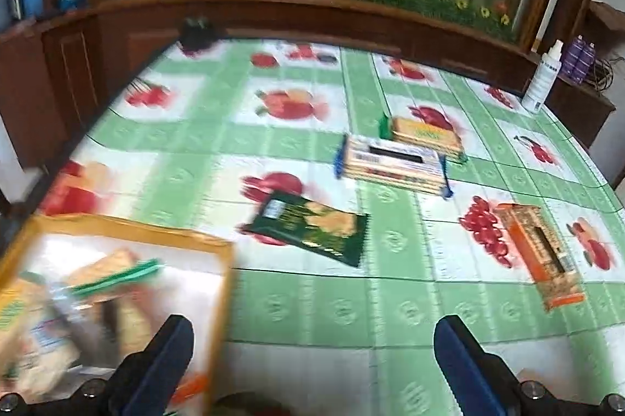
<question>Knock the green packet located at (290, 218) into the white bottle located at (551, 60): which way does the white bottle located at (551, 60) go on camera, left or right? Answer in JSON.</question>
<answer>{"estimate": "right"}</answer>
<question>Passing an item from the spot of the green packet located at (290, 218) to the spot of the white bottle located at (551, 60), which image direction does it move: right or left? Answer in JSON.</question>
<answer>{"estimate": "right"}</answer>
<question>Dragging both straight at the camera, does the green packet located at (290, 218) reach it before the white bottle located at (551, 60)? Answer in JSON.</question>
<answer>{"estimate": "yes"}</answer>
